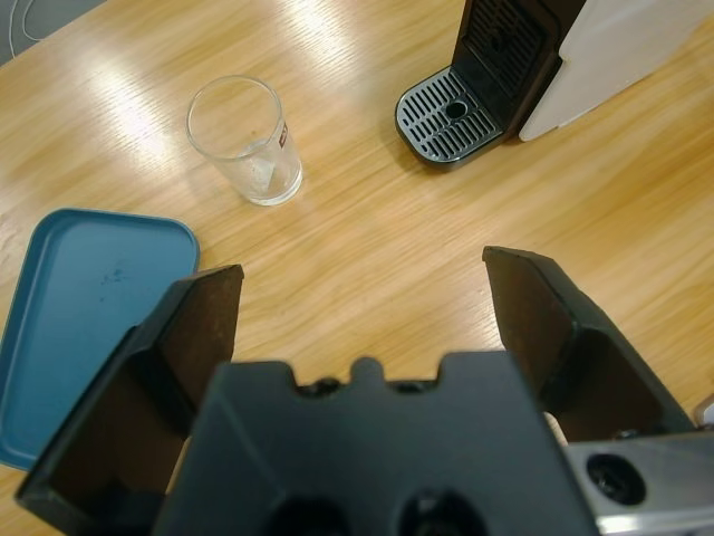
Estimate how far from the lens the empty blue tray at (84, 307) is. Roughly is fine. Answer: 31cm
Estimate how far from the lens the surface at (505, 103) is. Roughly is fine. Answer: 27cm
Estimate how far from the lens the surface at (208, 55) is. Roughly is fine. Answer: 35cm
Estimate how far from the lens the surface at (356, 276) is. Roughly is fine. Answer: 30cm
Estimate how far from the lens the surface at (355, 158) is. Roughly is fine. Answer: 32cm
